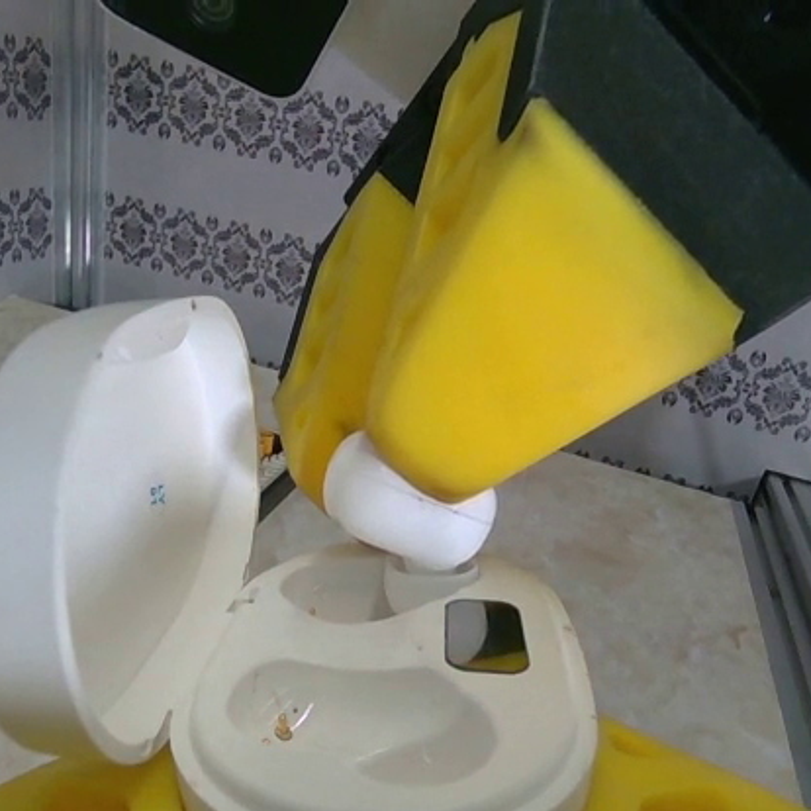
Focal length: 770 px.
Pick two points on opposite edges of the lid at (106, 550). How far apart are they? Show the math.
Actual size ~ 3.7 cm
Edges: (106, 308), (106, 757)
Apparent size = 757 - 308 = 449 px
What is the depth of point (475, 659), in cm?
7.7
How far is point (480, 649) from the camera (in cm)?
7.9
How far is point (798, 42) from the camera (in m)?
0.107
